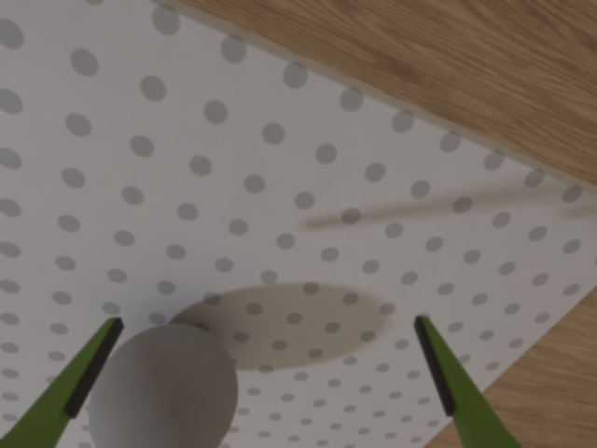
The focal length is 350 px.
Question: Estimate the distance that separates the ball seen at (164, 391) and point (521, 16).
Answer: 84.1 centimetres.

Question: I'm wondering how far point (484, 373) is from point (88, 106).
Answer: 26.8 centimetres.

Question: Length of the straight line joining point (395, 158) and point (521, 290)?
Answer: 11.5 centimetres.

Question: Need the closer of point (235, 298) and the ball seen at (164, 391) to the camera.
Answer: The ball seen at (164, 391).

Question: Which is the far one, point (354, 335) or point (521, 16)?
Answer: Point (521, 16).

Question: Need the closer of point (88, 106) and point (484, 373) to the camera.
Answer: Point (88, 106).

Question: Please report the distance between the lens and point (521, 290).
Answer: 19.5 centimetres.

